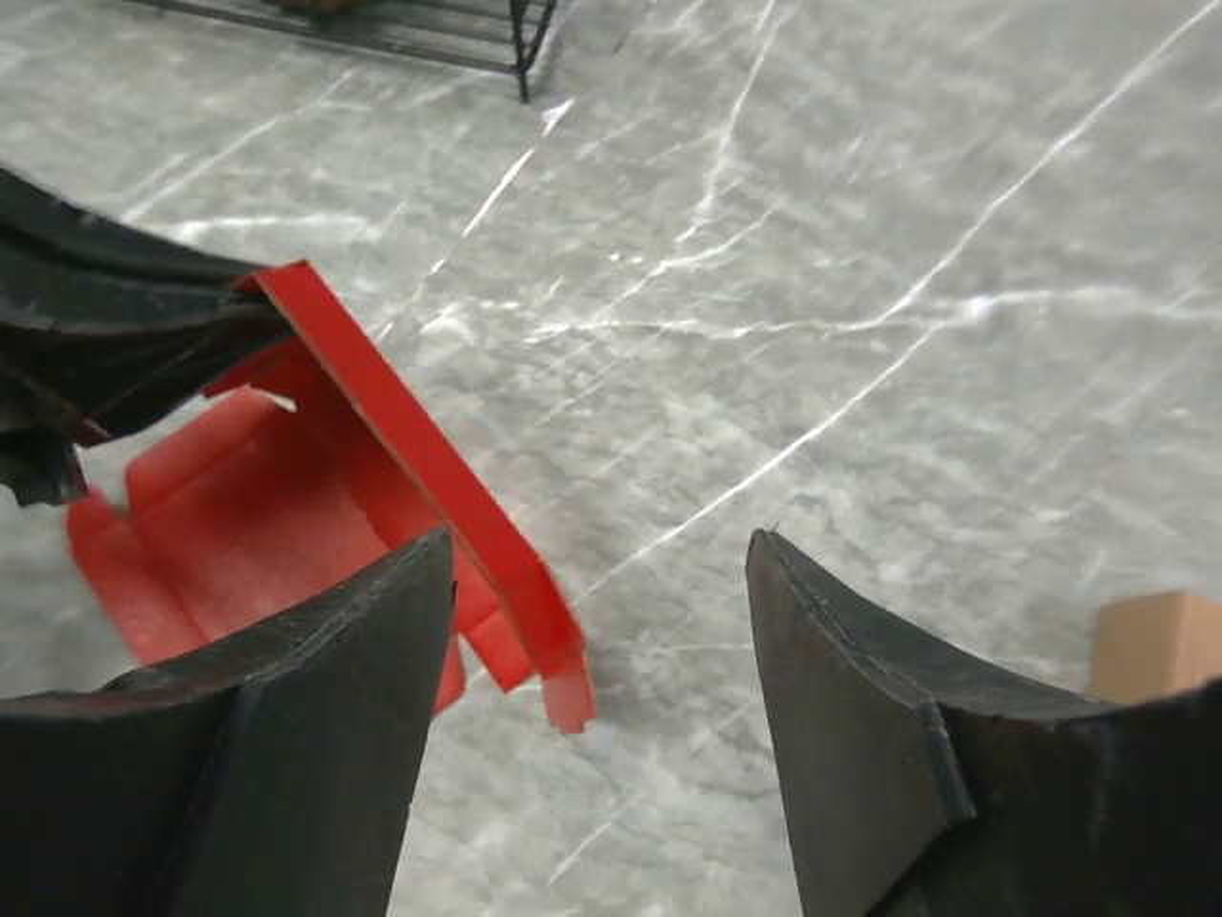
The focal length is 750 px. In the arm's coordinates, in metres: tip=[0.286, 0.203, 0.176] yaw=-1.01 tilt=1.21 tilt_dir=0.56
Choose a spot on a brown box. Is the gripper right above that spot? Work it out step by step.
Brown box: at (1156, 640)
Where the gripper would land: (615, 632)
Error right in the image ≈ 0.197 m
Error up in the image ≈ -0.007 m
Image right, in the arm's axes = (cos(yaw), sin(yaw)) = (cos(-1.01), sin(-1.01)) = (0.532, -0.847)
Image up, in the arm's axes = (-sin(yaw), cos(yaw)) = (0.847, 0.532)
Move = error right × image right + error up × image up = 0.197 × (0.532, -0.847) + (-0.007) × (0.847, 0.532) = (0.099, -0.171) m
Goal = tip + move = (0.286, 0.203) + (0.099, -0.171) = (0.385, 0.032) m
Length of the move = √(0.099² + (-0.171)²) = 0.198 m
Lined up (within 0.02 m)? 0.198 ≥ 0.02, so no
